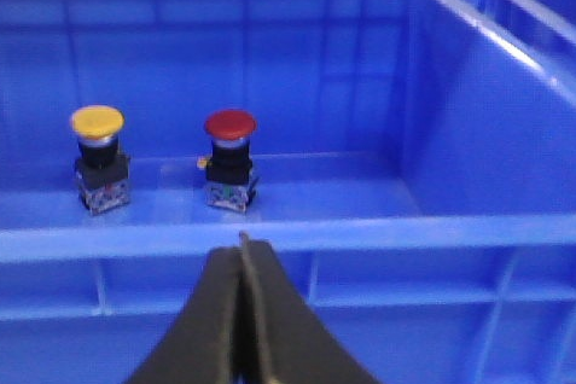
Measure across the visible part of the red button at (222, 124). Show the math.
Real span ≈ 3.8 cm
Edge pixels: (204, 124), (256, 124)
Span in pixels = 256 - 204 = 52 px
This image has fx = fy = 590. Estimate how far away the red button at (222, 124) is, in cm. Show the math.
Depth = focal length * real span / span in pixels = 590 * 3.8 / 52 = 43.1 cm
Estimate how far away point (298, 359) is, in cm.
7.5
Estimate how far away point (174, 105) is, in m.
0.487
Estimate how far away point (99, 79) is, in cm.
47.2
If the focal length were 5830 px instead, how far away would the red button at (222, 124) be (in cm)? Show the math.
Depth = focal length * real span / span in pixels = 5830 * 3.8 / 52 = 426.0 cm
